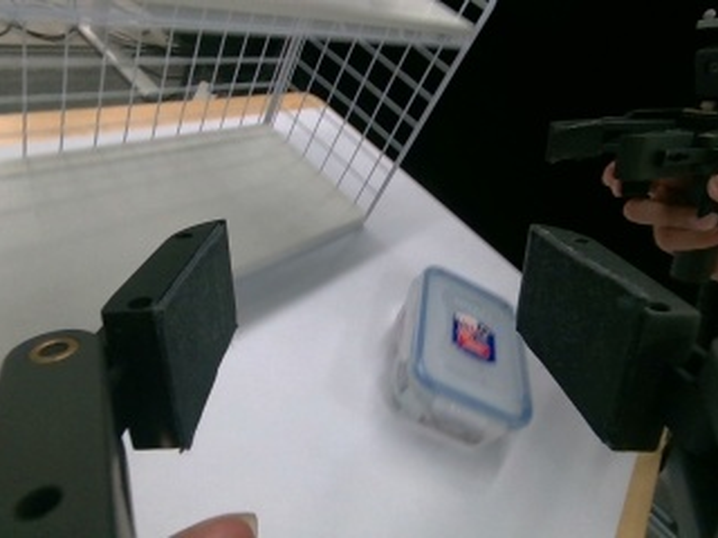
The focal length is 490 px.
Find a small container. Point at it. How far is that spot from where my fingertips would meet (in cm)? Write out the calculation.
Where the fingertips would meet: pixel (367, 248), depth ≈ 10.8 cm
Small container: pixel (461, 357), depth ≈ 33.1 cm
Ahead = object depth - fingertip depth = 33.1 - 10.8 = 22.3 cm
Right of the fingertips ≈ 7.4 cm
Down from the fingertips ≈ 6.5 cm
Total distance = sqrt(ahead^2 + right^2 + down^2) = sqrt(22.3^2 + 7.4^2 + 6.5^2) = 24.4 cm
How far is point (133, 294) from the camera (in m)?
0.075
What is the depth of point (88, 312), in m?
0.279
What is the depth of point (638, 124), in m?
0.299
